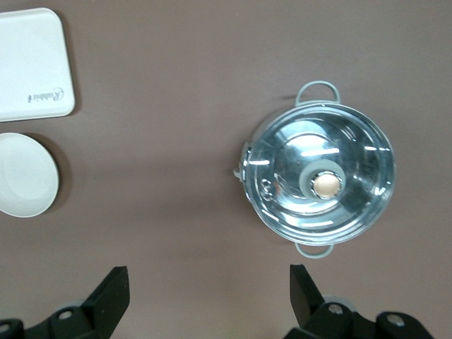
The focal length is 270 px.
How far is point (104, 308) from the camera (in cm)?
11.9
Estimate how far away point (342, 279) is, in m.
0.617
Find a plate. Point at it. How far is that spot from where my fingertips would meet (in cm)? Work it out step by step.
Where the fingertips would meet: at (209, 270), depth ≈ 16.4 cm
Plate: at (29, 171), depth ≈ 63.9 cm
Forward = object depth - fingertip depth = 63.9 - 16.4 = 47.5 cm
Right of the fingertips ≈ -45.8 cm
Down from the fingertips ≈ -5.8 cm
Distance = sqrt(forward^2 + right^2 + down^2) = sqrt(47.5^2 + (-45.8)^2 + (-5.8)^2) = 66.2 cm
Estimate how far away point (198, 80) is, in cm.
56.8
